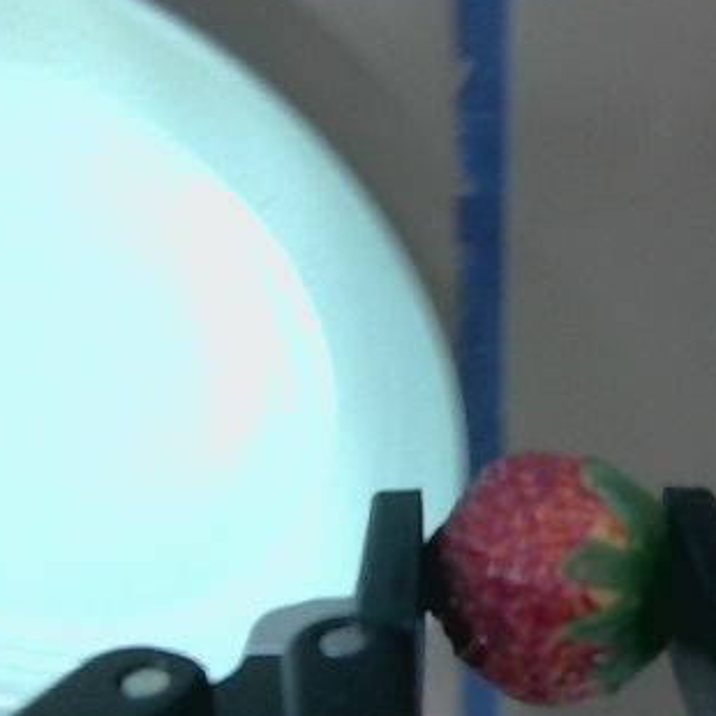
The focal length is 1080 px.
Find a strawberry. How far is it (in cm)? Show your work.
Location: (546, 578)
Edge pixels: (543, 703), (550, 454)
Apparent size = √((550 - 543)² + (703 - 454)²) = 249 px
Actual size ≈ 3.1 cm
Distance from the camera = focal length · actual size / apparent size = 1080 · 3.1 / 249 = 13.4 cm
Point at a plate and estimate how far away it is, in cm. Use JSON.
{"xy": [77, 349], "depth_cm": 22.3}
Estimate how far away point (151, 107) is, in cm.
19.1
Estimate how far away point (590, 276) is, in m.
0.211
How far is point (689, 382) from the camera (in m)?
0.219
